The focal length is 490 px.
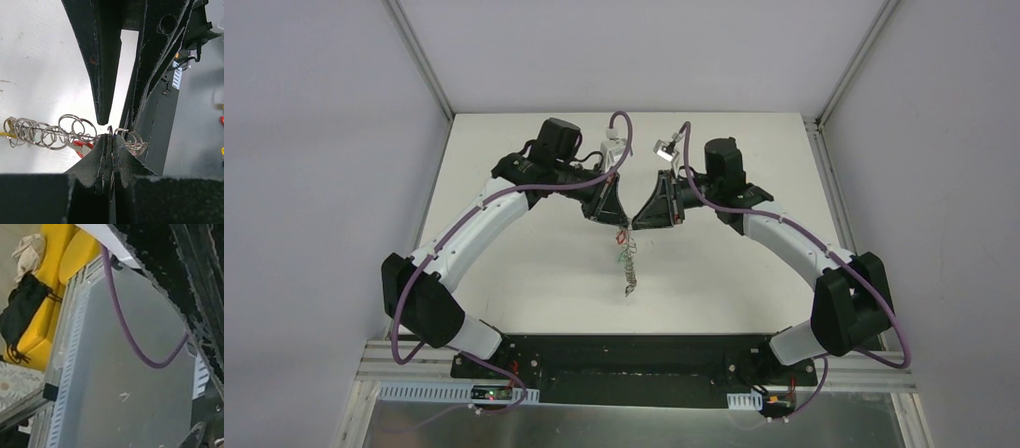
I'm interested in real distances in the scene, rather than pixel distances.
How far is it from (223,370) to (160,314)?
1.938 ft

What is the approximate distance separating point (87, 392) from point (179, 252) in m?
0.712

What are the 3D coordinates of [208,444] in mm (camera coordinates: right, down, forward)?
(24, 27, 118)

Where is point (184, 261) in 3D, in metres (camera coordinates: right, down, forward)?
(0.018, -0.019, 0.122)

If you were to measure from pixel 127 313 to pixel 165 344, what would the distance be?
15.9 centimetres

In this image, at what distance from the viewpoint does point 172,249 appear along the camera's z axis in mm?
121

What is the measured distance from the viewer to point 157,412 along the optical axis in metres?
0.626

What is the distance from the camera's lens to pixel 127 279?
88.0 cm

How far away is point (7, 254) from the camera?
3004mm

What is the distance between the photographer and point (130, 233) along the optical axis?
11.9cm

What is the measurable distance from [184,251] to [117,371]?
652 mm

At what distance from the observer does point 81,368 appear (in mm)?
881

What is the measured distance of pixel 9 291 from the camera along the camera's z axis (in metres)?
2.943

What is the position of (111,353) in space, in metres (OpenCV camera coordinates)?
(0.002, 0.028, 0.807)

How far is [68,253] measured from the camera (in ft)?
8.862

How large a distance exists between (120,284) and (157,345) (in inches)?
8.95

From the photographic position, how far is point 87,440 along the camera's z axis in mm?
752
